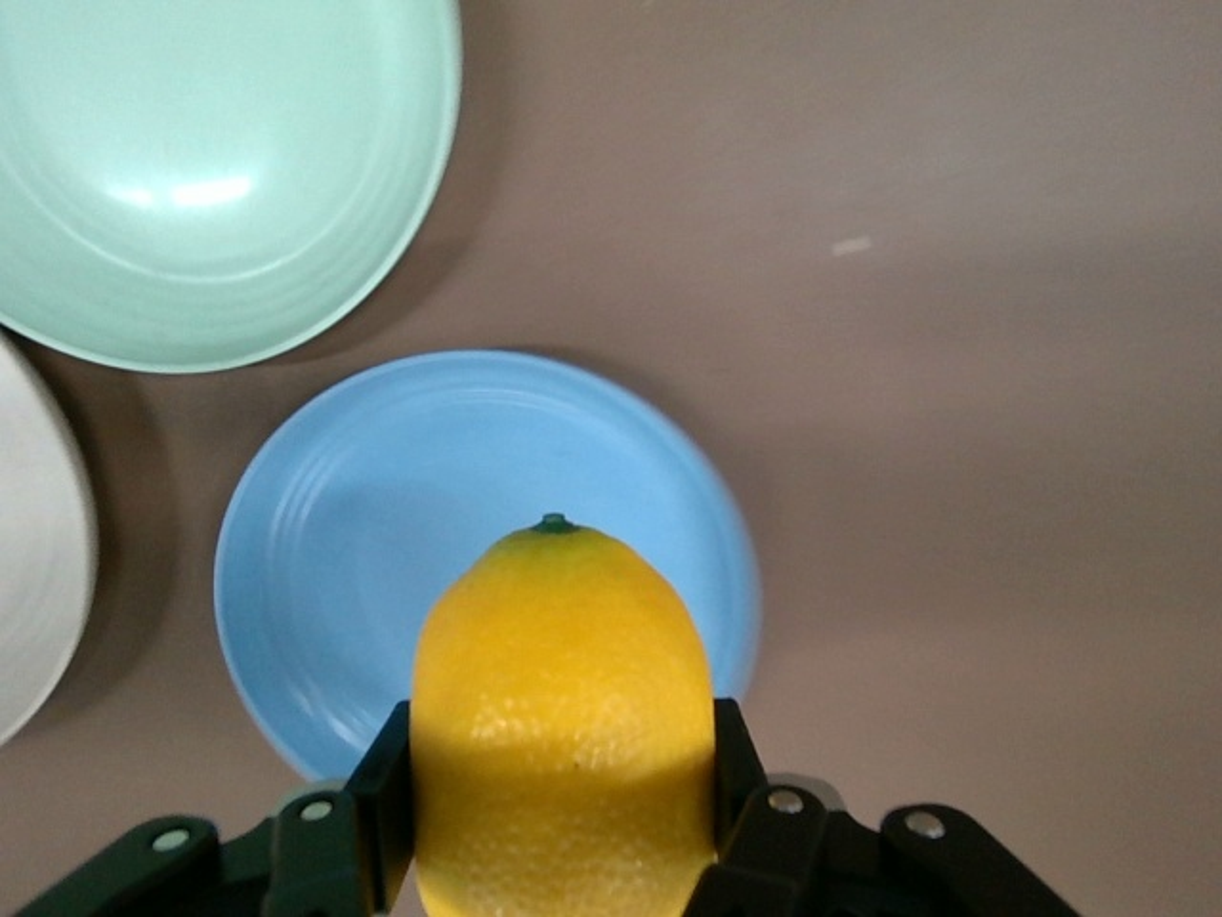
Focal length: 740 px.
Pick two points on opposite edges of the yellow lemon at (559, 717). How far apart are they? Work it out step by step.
Actual size ≈ 5.5 cm
Edges: (409, 719), (714, 715)
Apparent size = √((714 − 409)² + (719 − 715)²) = 305 px
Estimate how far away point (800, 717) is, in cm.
30.9
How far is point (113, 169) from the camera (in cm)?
24.9
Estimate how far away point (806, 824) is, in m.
0.108
